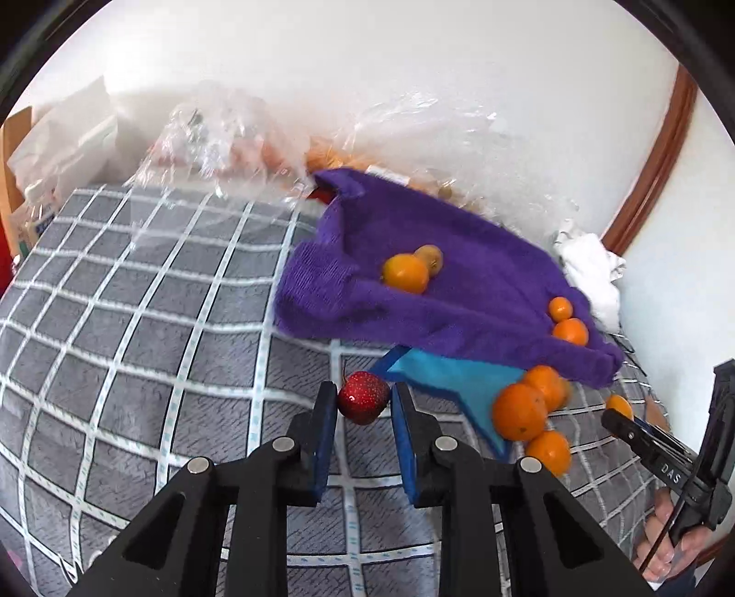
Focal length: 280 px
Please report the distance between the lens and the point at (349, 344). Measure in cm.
17.1 cm
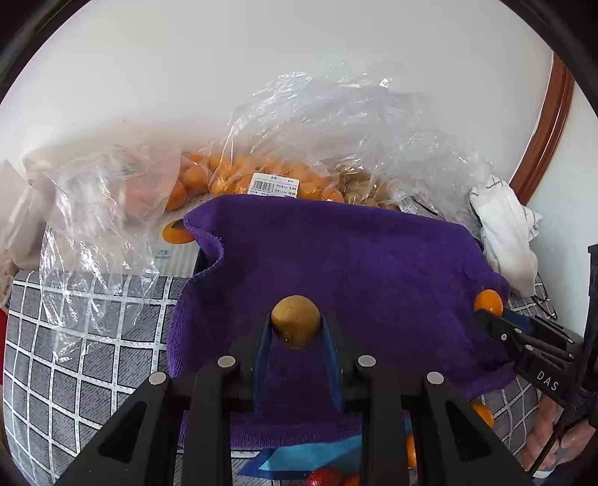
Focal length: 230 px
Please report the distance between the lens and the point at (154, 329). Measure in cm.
14.0 cm
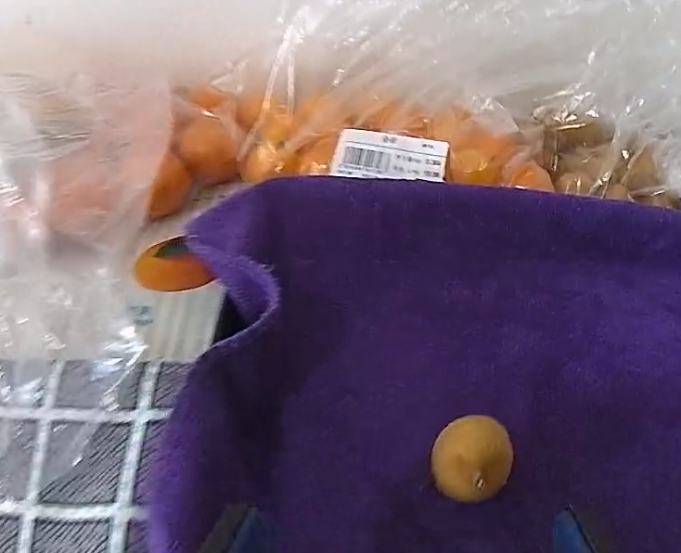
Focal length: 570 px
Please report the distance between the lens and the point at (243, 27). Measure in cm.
31.4 cm
